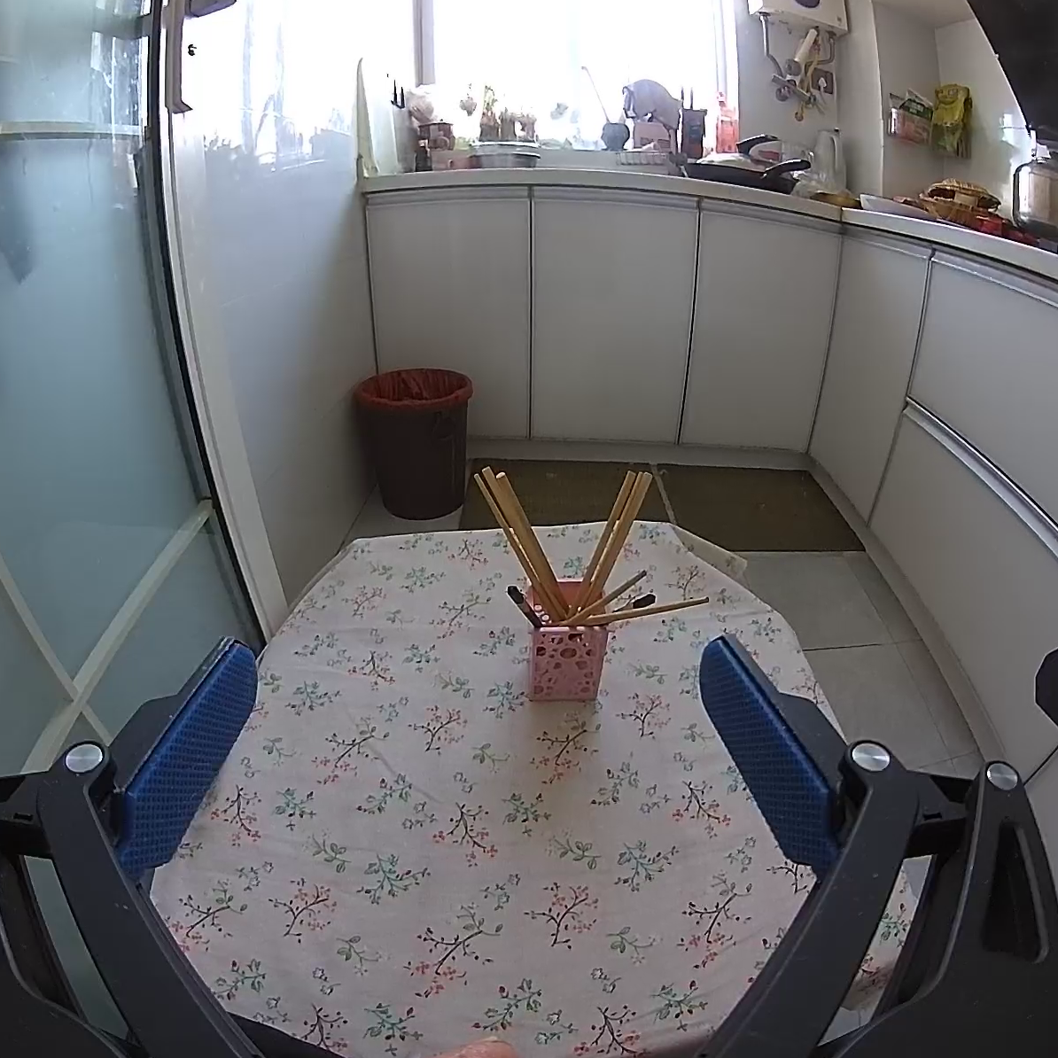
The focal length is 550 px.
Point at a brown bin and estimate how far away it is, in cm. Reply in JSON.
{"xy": [409, 409], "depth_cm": 113.0}
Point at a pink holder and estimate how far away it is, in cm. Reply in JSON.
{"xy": [567, 657], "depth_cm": 48.7}
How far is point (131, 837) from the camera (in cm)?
5.7
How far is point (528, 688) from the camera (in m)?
0.53
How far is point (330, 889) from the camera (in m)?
0.34
